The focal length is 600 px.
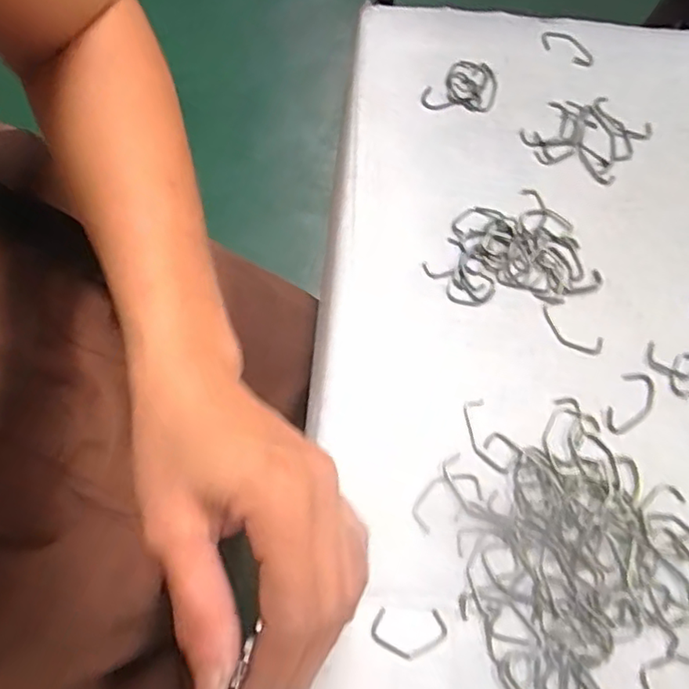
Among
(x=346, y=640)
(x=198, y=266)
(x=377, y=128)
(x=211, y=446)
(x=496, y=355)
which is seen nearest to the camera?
(x=211, y=446)

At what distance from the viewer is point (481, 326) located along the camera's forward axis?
1.141ft

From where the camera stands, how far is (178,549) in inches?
8.13

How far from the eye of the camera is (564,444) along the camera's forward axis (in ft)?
1.080

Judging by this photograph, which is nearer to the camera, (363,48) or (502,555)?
(502,555)

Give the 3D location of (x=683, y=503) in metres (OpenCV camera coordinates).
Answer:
(0.176, 0.081, 0.324)

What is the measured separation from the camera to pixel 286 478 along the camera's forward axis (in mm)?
207

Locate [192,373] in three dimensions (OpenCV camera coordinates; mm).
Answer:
(-59, 10, 234)

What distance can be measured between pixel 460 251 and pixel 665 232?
127mm

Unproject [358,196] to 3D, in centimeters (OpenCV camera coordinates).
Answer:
(0.9, -9.3, 36.9)

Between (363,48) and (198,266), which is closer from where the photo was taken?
(198,266)

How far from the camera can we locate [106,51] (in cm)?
26.1

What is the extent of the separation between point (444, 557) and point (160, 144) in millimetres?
246

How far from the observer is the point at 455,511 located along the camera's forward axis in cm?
31.9

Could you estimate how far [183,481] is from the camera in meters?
0.212

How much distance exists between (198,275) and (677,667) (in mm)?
291

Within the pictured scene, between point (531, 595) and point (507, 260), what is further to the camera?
point (507, 260)

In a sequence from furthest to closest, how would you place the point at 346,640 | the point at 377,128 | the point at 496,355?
the point at 377,128
the point at 496,355
the point at 346,640

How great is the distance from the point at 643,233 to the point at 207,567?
311 millimetres

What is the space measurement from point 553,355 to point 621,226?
0.314ft

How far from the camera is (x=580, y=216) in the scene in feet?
1.194

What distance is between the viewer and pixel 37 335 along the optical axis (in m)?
0.342

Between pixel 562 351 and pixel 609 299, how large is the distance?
4.4cm
